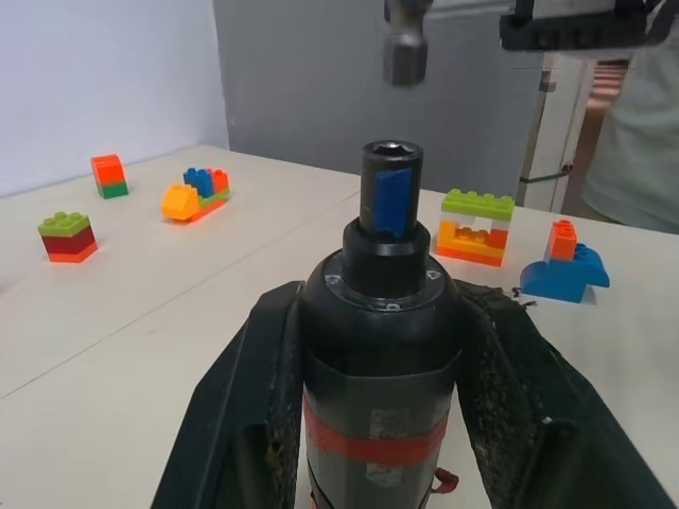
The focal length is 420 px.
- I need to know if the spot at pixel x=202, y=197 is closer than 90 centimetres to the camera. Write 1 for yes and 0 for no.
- 1
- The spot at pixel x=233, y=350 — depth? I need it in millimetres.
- 69 millimetres
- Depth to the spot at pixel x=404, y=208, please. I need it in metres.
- 0.071 metres
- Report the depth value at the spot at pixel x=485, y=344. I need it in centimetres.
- 7.2 centimetres
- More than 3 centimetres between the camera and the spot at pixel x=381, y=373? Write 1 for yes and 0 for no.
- 1
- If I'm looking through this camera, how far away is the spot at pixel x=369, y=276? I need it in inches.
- 2.9 inches
